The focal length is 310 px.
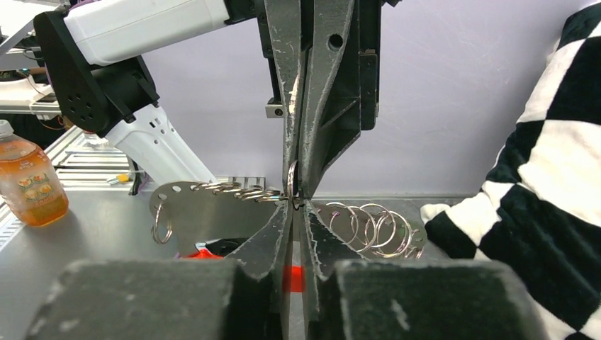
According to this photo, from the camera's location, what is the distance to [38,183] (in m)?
0.551

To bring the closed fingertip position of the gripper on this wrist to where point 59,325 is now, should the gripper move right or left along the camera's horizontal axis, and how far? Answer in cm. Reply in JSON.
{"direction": "left", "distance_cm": 2.2}

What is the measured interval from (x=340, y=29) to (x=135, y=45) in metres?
0.236

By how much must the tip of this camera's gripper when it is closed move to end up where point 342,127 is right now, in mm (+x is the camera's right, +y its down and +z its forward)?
(30, -45, 48)

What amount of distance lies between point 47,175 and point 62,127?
60.5cm

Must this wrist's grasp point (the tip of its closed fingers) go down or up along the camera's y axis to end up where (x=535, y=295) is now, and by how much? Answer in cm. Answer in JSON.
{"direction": "down", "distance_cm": 16.2}

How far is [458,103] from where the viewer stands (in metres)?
0.707

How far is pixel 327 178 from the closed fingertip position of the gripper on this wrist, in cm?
65.3

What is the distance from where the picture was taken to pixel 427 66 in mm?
653

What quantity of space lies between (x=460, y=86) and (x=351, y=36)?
62.3 centimetres

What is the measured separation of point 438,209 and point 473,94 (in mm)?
280

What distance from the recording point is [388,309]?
31 millimetres

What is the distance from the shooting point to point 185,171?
1.297 feet

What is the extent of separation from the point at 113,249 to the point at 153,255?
76 mm

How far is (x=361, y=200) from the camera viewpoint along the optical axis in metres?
0.762

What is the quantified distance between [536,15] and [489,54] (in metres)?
0.104

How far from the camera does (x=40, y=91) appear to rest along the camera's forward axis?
3.390 ft

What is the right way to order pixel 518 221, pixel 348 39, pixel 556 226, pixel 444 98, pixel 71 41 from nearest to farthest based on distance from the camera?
pixel 348 39 → pixel 71 41 → pixel 556 226 → pixel 518 221 → pixel 444 98

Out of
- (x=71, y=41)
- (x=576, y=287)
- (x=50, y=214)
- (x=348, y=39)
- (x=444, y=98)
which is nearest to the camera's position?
(x=348, y=39)

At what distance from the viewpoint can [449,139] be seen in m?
0.760

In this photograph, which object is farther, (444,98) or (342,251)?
(444,98)

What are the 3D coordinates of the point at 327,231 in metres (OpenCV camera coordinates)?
(0.010, 0.020, 0.102)

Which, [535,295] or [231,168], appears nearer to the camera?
[535,295]

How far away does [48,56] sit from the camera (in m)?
0.309

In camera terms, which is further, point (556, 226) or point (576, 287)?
point (556, 226)

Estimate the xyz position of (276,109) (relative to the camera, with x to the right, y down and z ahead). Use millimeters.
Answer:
(-17, -45, 222)

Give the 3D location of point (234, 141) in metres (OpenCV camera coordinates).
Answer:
(-0.151, -0.070, 0.721)
